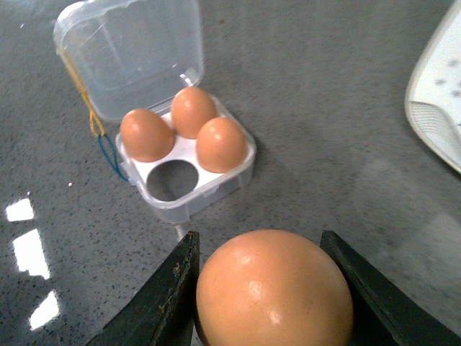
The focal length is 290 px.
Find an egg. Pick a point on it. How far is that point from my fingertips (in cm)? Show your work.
Where the fingertips would meet: at (253, 241), depth ≈ 10.0 cm
Egg: at (271, 288), depth ≈ 6.7 cm
Forward = object depth − fingertip depth = 6.7 − 10.0 = -3.3 cm
Right of the fingertips ≈ 0.2 cm
Down from the fingertips ≈ 0.4 cm
Distance = √(forward² + right² + down²) = √((-3.3)² + 0.2² + 0.4²) = 3.3 cm
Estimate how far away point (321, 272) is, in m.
0.07
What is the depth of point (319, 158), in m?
0.27
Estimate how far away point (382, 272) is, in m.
0.21
